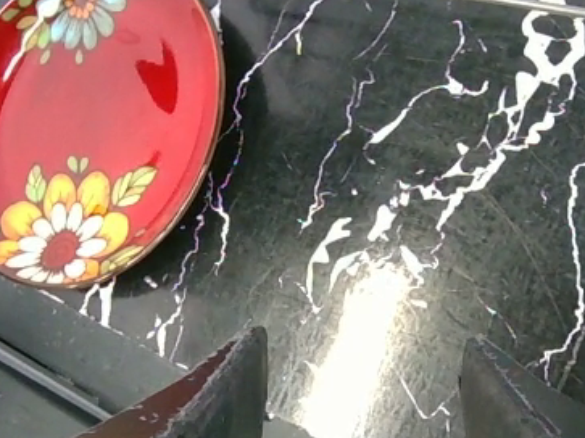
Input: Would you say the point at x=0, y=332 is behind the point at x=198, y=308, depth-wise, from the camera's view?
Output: Yes.
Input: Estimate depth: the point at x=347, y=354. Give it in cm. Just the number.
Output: 24.3
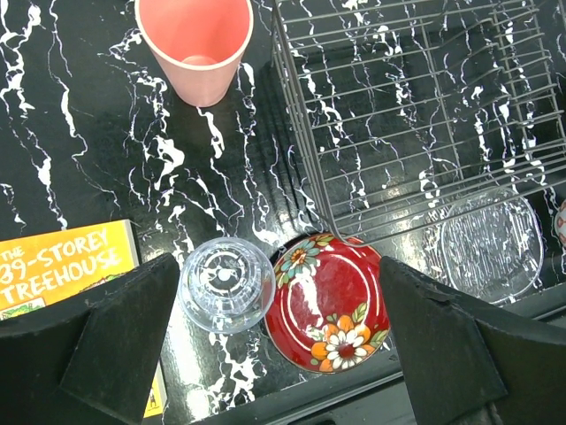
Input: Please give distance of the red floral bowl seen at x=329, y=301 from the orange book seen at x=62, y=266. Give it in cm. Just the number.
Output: 28.1
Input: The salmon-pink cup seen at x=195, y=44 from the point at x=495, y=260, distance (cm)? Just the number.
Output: 45.6
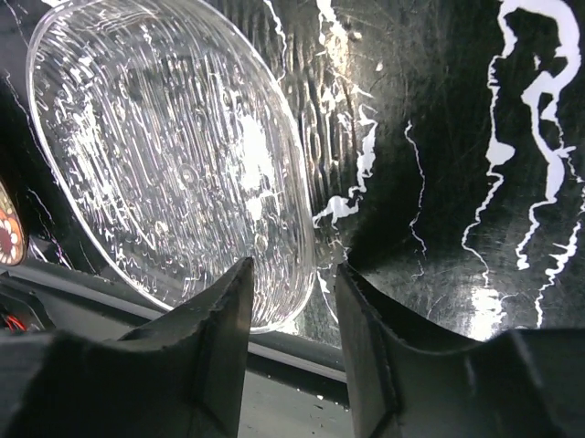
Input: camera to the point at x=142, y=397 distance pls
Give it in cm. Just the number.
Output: 5.1
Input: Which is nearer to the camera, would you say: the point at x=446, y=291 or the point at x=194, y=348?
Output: point at x=194, y=348
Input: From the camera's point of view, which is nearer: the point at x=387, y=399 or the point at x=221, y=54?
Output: point at x=387, y=399
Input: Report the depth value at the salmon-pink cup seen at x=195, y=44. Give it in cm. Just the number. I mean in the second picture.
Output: 35.6
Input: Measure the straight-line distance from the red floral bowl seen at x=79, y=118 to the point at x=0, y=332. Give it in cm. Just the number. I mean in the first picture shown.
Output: 11.6
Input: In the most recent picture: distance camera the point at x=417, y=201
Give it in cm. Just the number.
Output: 12.1
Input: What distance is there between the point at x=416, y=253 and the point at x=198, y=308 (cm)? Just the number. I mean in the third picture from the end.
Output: 9.8
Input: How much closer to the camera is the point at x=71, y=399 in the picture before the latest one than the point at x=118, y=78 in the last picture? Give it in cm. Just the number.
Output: 8.5
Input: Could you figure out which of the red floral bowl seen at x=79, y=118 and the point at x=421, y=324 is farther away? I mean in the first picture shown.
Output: red floral bowl seen at x=79, y=118
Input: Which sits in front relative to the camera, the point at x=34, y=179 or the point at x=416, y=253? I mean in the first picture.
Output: point at x=416, y=253
